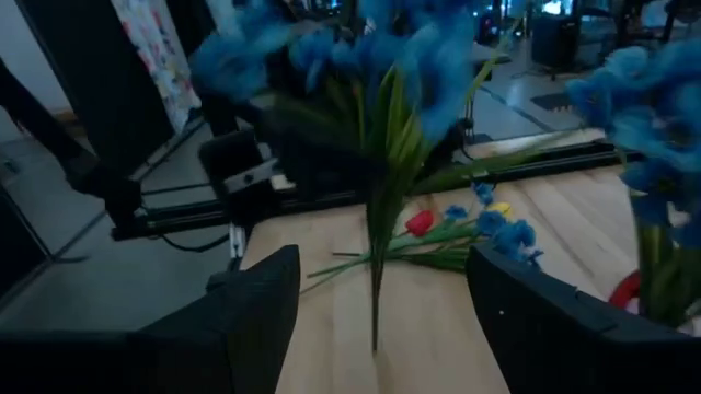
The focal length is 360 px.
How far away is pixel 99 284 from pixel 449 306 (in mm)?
2123

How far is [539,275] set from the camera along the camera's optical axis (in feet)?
0.273

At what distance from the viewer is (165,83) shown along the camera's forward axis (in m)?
3.533

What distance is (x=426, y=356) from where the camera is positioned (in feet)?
1.232

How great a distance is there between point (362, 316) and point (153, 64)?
380.9cm

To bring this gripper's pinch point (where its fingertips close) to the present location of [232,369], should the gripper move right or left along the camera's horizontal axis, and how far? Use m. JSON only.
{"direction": "left", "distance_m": 0.032}

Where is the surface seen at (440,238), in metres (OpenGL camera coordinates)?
(0.127, -0.056, -0.517)

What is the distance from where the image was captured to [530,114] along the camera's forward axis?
3106 mm

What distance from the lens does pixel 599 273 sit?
438 millimetres

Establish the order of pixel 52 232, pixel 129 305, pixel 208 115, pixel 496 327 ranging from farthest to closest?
pixel 52 232, pixel 129 305, pixel 208 115, pixel 496 327

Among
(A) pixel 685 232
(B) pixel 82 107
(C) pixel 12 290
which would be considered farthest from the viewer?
(B) pixel 82 107

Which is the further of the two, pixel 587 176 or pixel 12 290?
pixel 12 290

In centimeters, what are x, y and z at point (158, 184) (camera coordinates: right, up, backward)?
(-163.7, 12.7, -295.3)

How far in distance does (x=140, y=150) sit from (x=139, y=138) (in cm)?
11.2

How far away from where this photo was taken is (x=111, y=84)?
2.933 metres

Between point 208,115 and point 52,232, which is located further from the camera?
point 52,232

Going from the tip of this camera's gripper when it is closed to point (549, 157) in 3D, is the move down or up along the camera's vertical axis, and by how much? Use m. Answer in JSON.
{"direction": "up", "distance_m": 0.100}

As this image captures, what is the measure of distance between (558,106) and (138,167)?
3837mm

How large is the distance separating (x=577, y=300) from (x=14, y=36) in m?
4.770

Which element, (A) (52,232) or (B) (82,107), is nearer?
(A) (52,232)

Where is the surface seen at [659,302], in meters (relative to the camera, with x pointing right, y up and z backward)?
(0.174, -0.059, -0.199)

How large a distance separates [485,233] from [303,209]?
0.331 meters

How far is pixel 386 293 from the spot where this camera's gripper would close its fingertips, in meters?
0.368

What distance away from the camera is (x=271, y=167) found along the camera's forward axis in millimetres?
247

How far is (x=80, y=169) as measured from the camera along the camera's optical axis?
58.7 cm

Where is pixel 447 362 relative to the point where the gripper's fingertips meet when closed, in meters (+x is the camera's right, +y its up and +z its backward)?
(0.086, -0.150, -0.256)

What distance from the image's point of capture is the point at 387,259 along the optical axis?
0.516m
